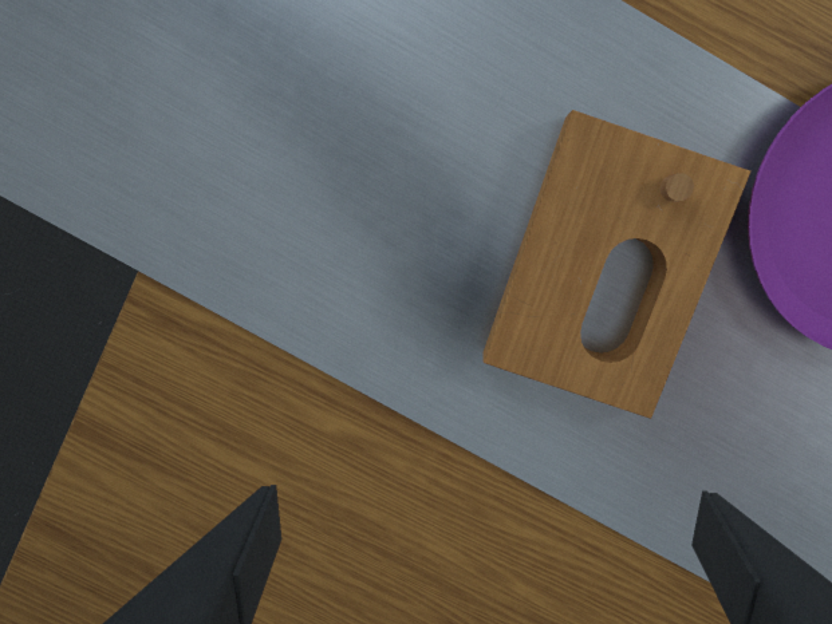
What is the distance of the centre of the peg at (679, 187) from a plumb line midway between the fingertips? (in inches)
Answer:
4.6
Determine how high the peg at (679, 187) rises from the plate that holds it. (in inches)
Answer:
0.4
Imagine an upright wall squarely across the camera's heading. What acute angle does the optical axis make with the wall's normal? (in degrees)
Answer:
80
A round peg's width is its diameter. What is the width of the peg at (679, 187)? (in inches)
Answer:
0.5
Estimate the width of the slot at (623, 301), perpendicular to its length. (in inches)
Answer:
1.1
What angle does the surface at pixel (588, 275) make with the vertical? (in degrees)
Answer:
90
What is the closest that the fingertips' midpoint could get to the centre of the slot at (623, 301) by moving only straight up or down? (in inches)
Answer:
2.8
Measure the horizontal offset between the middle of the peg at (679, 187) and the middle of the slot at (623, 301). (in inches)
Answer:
2.1
